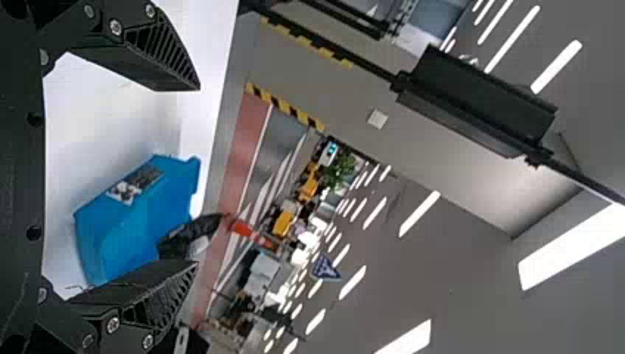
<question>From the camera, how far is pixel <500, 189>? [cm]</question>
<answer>253.9 centimeters</answer>
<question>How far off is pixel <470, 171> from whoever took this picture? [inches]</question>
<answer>100.2 inches</answer>
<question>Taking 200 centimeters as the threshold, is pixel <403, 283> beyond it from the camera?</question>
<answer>Yes</answer>
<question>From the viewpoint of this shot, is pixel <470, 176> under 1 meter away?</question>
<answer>No</answer>
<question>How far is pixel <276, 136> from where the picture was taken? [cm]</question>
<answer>490.7 centimeters</answer>
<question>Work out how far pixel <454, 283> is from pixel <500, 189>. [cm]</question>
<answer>127.0 centimeters</answer>
